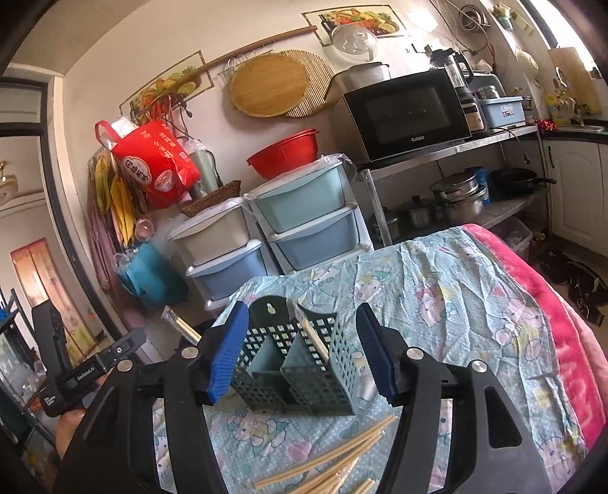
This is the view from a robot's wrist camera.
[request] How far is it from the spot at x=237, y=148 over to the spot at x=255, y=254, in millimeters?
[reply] 535 millimeters
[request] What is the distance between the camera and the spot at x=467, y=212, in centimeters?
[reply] 75.8 centimeters
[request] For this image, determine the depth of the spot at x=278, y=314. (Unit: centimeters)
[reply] 29.8 centimeters
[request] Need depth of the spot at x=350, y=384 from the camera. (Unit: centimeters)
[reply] 25.0 centimeters
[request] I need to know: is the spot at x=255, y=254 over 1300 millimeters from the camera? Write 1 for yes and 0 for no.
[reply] 0
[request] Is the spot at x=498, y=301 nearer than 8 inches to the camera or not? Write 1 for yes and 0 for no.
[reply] 0
